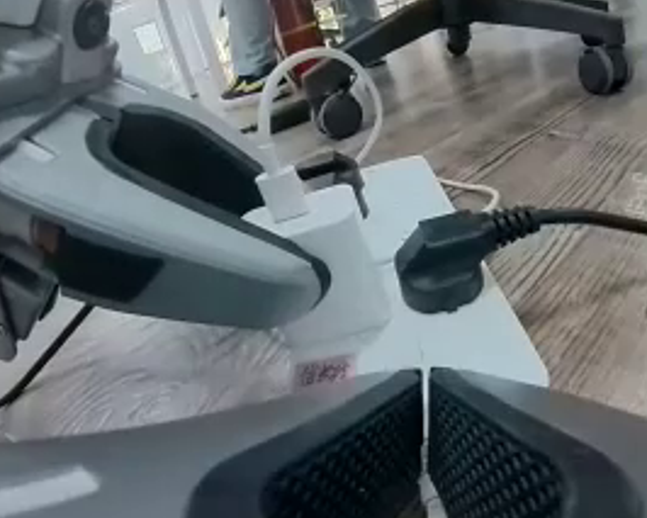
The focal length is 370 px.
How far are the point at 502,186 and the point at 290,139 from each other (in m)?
0.40

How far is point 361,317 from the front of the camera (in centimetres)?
14.6

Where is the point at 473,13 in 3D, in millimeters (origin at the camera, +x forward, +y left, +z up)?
(472, -225, 399)

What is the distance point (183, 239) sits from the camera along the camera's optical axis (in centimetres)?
9.8

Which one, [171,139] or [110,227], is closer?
[110,227]

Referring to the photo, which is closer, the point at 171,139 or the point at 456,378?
the point at 456,378

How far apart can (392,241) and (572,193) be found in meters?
0.14

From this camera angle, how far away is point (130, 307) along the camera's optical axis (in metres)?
0.10

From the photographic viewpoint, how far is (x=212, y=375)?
0.671 feet

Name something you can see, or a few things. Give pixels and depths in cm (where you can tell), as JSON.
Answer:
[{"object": "black plug", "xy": [446, 259], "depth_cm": 13.0}, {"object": "power strip", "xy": [446, 327], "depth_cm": 13.8}, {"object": "charger", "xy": [351, 278]}]

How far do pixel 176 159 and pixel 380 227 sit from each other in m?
0.11

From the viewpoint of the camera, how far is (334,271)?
0.13 m

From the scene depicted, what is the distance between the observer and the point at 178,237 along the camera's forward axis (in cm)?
9.8

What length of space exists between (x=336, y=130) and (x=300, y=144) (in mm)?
79

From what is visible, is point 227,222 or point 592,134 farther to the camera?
point 592,134

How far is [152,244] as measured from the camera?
0.09 m

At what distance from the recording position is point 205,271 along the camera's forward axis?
3.94 inches

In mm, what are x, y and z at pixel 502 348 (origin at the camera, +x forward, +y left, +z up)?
(124, -63, -35)
